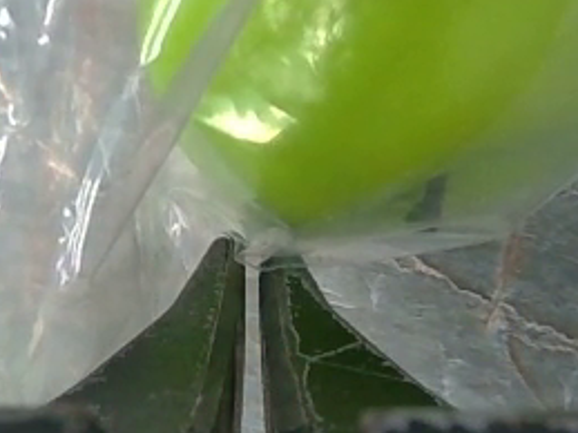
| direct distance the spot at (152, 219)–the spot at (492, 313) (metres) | 0.076 |
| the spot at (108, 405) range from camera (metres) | 0.080 |
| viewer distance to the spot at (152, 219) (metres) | 0.197 |
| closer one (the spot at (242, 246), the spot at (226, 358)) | spot at (226, 358) |
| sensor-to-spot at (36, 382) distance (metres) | 0.218 |
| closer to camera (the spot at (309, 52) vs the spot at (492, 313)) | spot at (309, 52) |
